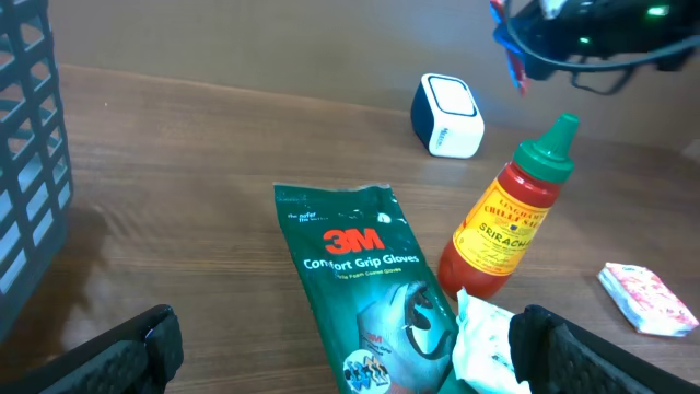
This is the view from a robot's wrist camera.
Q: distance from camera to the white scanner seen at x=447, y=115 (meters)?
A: 0.527 m
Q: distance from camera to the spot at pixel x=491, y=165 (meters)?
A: 0.573 m
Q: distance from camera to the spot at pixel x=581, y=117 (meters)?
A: 0.757 m
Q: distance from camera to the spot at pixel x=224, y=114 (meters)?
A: 0.505 m
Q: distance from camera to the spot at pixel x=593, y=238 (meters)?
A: 0.476 m
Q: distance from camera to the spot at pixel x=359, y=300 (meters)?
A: 0.282 m
